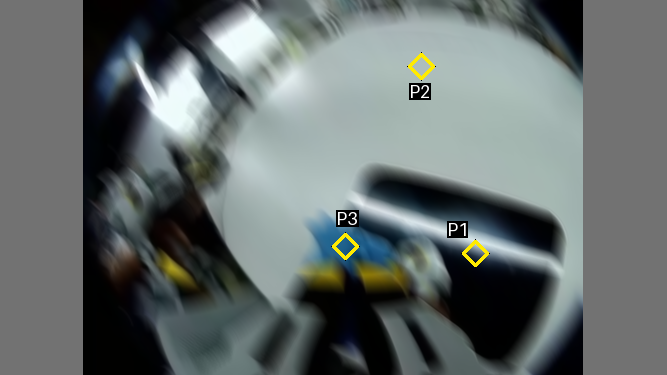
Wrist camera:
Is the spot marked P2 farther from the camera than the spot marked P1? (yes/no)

yes

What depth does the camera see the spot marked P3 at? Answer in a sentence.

The scene depth at the spot marked P3 is 110mm.

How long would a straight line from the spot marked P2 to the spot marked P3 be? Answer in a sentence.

The direct distance between the spot marked P2 and the spot marked P3 works out to 296mm.

